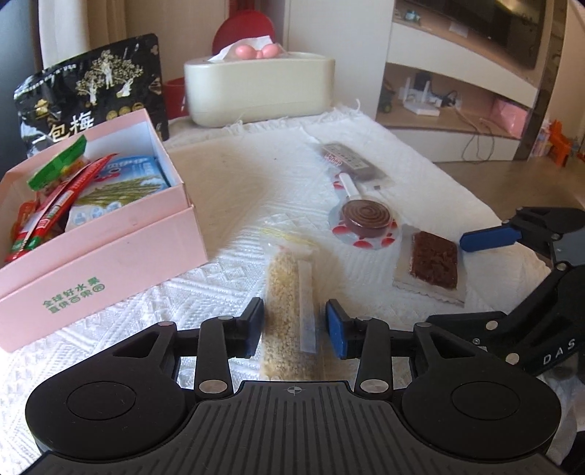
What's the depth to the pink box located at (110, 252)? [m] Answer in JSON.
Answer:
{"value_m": 0.133}
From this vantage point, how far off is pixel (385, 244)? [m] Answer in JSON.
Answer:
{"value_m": 0.213}
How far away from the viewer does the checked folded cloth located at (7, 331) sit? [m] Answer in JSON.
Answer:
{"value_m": null}
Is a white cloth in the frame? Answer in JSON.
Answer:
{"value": true}
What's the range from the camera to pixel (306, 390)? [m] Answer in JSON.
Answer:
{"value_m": 0.061}
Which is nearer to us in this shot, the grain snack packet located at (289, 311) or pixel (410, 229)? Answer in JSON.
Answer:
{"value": "grain snack packet located at (289, 311)"}
